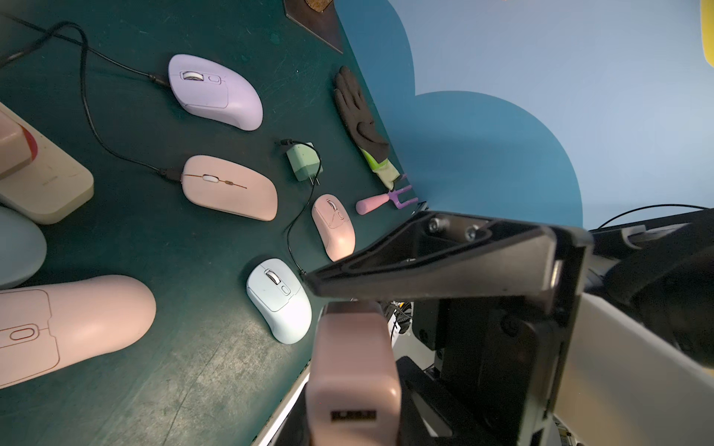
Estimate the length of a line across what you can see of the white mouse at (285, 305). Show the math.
Actual size ~ 10.2 cm
Opposite edges: (259, 265), (304, 335)
Apparent size = sqrt((304 - 259)**2 + (335 - 265)**2) = 83 px
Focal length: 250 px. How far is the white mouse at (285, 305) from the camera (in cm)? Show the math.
Depth = focal length * actual size / apparent size = 250 * 10.2 / 83 = 30.7 cm
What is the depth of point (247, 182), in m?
0.30
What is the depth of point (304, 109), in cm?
42.0
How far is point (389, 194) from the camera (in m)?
0.55
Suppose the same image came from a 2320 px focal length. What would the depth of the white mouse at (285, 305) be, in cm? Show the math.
Depth = focal length * actual size / apparent size = 2320 * 10.2 / 83 = 285.1 cm
